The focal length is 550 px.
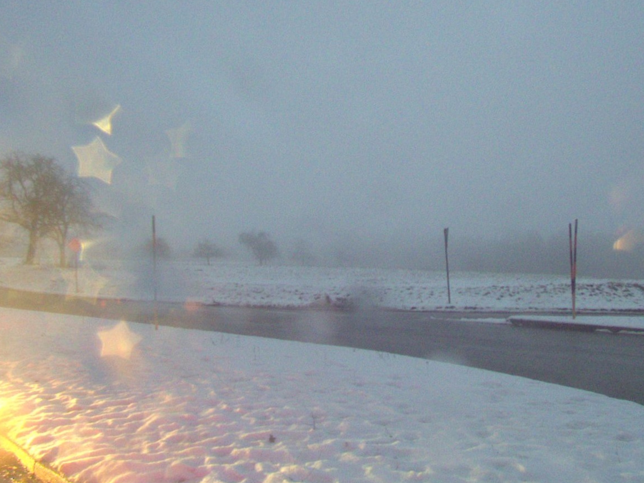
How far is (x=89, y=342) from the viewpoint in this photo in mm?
9327

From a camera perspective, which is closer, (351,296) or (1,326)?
(1,326)

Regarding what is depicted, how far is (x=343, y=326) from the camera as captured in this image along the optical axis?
13366mm

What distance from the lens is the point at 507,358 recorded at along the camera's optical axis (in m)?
8.37

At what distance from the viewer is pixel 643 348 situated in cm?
912

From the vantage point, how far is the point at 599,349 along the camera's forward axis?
9355 mm

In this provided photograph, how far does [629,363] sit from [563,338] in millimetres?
2734

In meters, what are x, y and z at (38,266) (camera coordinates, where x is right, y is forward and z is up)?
(-24.06, 48.54, -2.11)

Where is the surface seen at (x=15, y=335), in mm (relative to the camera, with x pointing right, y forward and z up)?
(-5693, 10582, -1717)

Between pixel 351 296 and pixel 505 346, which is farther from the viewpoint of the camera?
pixel 351 296

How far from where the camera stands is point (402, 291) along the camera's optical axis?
23241mm

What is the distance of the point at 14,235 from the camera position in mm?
42000

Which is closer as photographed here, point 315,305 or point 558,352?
point 558,352

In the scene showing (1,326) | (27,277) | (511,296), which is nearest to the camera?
(1,326)

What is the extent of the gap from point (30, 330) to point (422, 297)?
15.0 m

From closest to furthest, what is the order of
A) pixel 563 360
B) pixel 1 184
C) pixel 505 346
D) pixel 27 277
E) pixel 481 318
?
1. pixel 563 360
2. pixel 505 346
3. pixel 481 318
4. pixel 27 277
5. pixel 1 184

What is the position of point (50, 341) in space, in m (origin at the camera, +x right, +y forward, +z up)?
(-4.63, 9.70, -1.67)

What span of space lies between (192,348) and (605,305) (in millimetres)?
20017

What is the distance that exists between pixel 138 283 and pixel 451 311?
17.9 metres

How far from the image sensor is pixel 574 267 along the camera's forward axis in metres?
12.9

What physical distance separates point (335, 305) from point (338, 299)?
11.4 ft

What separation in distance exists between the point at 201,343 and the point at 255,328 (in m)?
4.44

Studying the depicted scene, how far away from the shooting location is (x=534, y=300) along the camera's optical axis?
2251 centimetres
